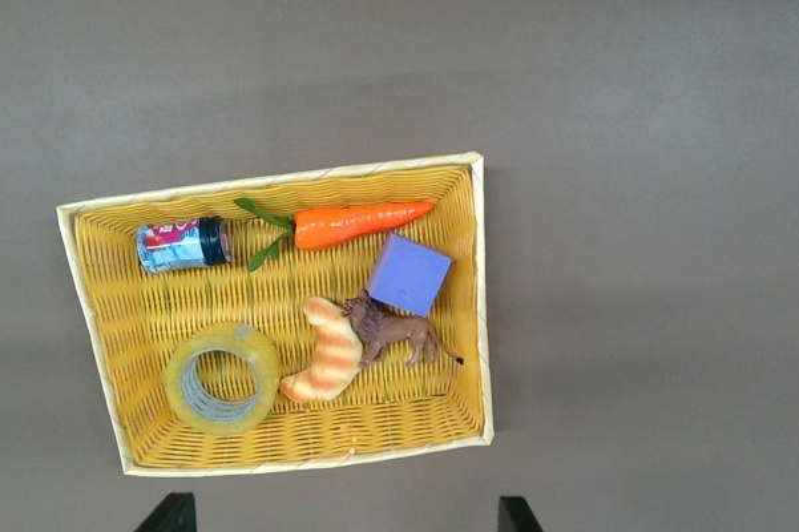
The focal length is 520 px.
(1) With col = int(2 * x / width), which index would the tape get, column 0 or column 1?
Solution: Column 0.
(2) Trimming a strip off just one side edge, which side, right or left, would you crop to cut out the purple block near (407, 275) but keep the tape?
Solution: Right.
(3) If the photo were read like a map with north at the top, which of the tape or the purple block near (407, 275) would be further north?
Solution: The purple block.
(4) Would a rightward sideways sweep of the gripper, in the camera's view, be the direction that could clip the carrot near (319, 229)?
Solution: No.
